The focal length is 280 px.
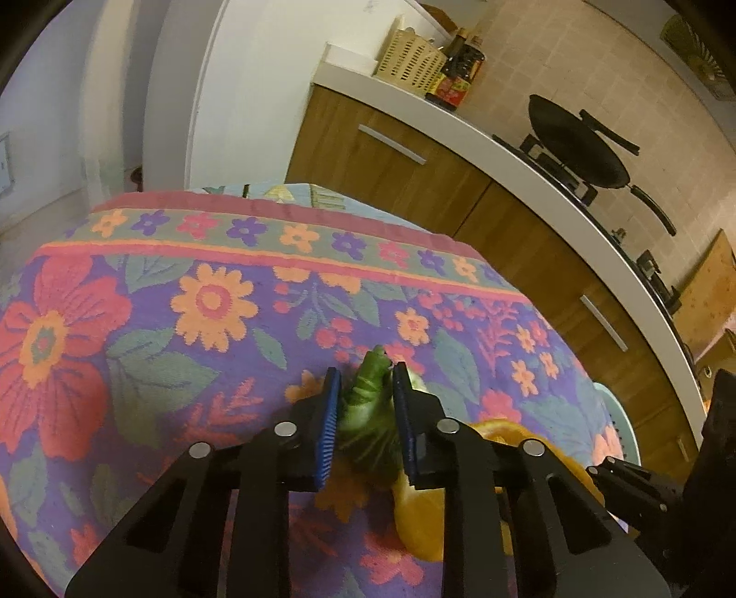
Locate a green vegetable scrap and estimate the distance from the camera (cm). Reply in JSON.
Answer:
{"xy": [368, 410], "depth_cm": 10.8}

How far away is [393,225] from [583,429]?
0.853 feet

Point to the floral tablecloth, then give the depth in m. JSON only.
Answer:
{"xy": [184, 322], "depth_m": 0.123}

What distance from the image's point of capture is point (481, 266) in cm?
27.0

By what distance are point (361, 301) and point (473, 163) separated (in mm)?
325

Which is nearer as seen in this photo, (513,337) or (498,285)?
(513,337)

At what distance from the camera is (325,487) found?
0.103 metres

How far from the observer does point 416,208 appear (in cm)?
47.0

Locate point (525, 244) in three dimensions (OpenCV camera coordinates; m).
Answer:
(0.248, -0.096, 0.390)

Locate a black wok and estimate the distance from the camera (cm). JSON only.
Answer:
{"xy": [575, 143], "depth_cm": 39.4}

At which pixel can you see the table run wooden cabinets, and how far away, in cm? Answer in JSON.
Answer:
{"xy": [414, 157], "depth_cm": 41.5}

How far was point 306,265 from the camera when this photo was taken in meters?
0.180

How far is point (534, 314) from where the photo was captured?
0.842 ft

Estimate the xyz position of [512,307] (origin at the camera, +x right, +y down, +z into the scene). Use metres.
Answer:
(0.137, 0.002, 0.246)

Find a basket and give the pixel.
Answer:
[412,58]

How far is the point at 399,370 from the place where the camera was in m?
0.113

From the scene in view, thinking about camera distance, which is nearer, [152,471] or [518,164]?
[152,471]

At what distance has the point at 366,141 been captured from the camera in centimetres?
45.1

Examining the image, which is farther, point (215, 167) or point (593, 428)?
point (215, 167)

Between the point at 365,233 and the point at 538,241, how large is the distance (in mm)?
306

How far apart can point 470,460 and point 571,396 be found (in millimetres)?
217

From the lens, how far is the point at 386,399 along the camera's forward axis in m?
0.113
